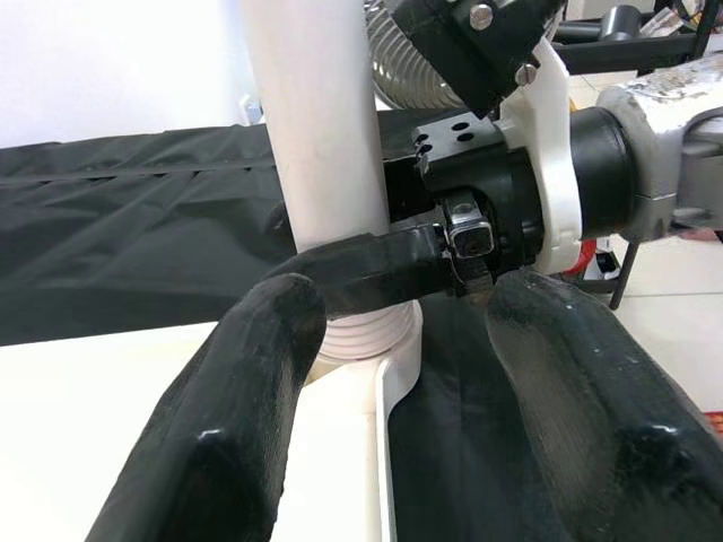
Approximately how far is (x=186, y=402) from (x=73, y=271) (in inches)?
11.72

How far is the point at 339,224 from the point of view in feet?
0.516

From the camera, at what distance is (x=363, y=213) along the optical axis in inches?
6.20

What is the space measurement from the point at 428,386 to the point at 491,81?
0.128m

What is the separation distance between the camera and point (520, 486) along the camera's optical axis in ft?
0.545

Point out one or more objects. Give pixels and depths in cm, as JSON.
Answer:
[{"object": "leg", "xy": [311, 136], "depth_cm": 14.5}]

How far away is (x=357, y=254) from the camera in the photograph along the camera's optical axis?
0.147m

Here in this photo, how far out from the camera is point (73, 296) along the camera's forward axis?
0.935 ft

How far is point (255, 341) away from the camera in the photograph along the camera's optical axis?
6.9cm

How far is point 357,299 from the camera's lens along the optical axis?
0.149m

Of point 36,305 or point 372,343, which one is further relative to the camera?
point 36,305

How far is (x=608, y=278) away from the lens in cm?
100.5

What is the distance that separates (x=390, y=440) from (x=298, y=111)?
13.0 centimetres

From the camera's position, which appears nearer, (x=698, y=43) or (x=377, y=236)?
(x=377, y=236)

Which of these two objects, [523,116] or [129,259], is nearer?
[523,116]

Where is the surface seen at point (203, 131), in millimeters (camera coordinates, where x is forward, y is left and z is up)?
(472, 168, 144)

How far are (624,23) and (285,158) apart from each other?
2.586 feet

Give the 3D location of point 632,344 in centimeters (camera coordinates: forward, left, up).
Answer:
(6.6, -3.9, -1.1)
